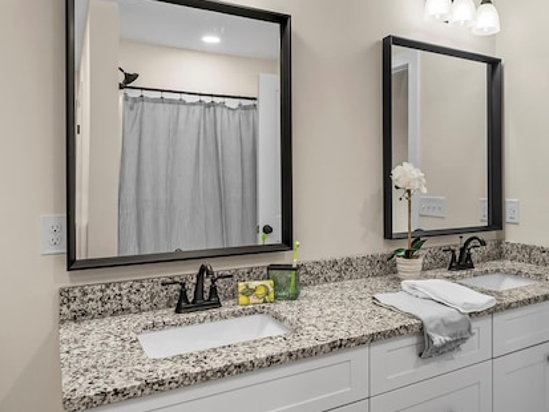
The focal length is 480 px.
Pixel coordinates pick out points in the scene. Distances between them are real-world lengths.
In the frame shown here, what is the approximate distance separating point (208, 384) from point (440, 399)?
80 centimetres

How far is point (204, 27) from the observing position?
5.70ft

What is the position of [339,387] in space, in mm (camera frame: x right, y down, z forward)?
(184, 508, 1322)

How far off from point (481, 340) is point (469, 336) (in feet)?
0.39

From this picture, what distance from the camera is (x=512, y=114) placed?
93.0 inches

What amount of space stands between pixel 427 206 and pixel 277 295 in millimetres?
918

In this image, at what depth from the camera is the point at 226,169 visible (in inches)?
70.0

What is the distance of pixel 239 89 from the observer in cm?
180

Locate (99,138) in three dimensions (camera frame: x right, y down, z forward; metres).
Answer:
(-0.56, -0.22, 1.60)

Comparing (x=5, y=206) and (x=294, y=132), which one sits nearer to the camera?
(x=5, y=206)

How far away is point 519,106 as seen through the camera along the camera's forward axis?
7.64ft

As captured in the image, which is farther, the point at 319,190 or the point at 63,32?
the point at 319,190

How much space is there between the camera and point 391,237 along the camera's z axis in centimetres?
211

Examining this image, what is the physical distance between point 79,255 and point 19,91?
1.73 feet

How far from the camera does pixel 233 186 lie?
1.79m

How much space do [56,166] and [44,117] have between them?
15 centimetres

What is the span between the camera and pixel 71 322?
1.56 meters

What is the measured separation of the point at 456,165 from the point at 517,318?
0.91m

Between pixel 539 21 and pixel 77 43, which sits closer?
pixel 77 43

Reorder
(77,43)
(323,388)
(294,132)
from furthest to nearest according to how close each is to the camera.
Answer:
1. (294,132)
2. (77,43)
3. (323,388)

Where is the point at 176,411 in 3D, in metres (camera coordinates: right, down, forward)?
(-0.22, 0.47, 1.13)

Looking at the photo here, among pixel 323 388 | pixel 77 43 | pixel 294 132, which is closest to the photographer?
pixel 323 388

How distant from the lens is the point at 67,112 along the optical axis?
1536 millimetres
